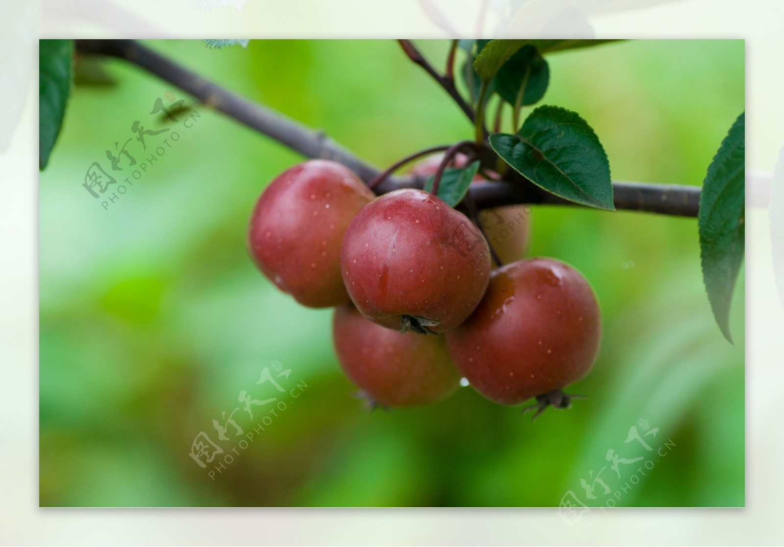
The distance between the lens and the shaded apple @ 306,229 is 23.7 cm.
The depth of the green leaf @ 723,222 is 26.1 cm.
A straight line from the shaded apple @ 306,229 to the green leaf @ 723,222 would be 11.7 cm long.
